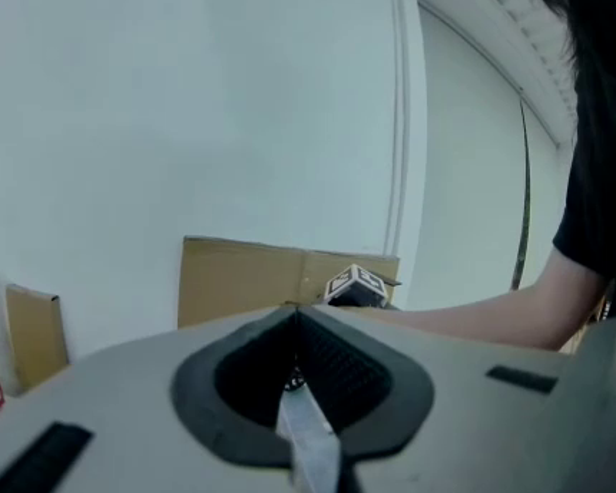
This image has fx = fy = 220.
farther from lens, the surface at (186, 141) or the surface at (310, 184) = surface at (310, 184)
range to the surface at (444, 37) (m) = 0.851
viewer distance to the surface at (176, 20) (m) = 0.330
